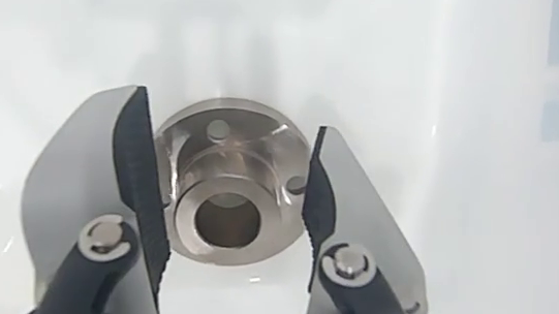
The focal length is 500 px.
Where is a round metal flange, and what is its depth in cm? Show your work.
Position in the image: (230, 157)
Edge pixels: (233, 99), (233, 264)
Size in pixels = 264 - 99 = 165 px
Real size ≈ 4.7 cm
Distance = focal length × real size / size in pixels = 500 × 4.7 / 165 = 14.2 cm
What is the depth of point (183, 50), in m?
0.143
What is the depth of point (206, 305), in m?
0.183
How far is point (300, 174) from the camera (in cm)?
13.8
